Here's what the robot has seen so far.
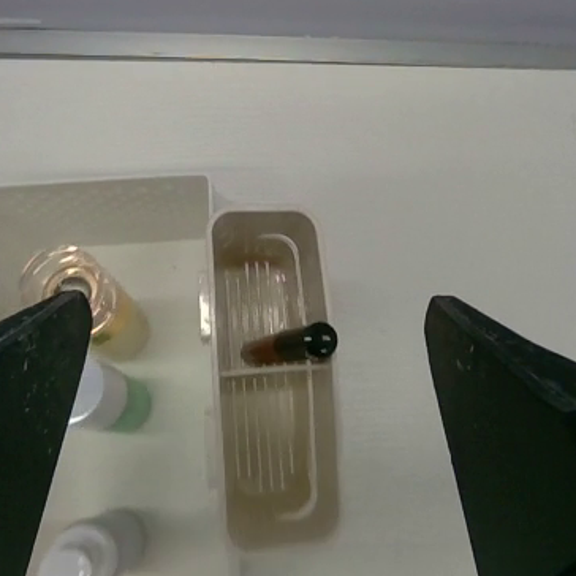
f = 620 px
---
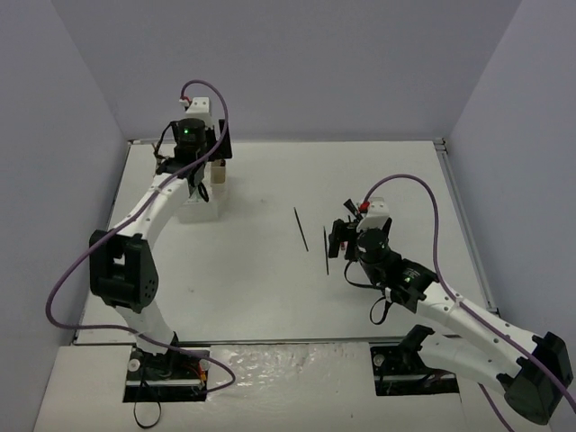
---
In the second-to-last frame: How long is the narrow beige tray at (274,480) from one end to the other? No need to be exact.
12 cm

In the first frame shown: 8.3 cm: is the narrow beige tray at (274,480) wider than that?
no

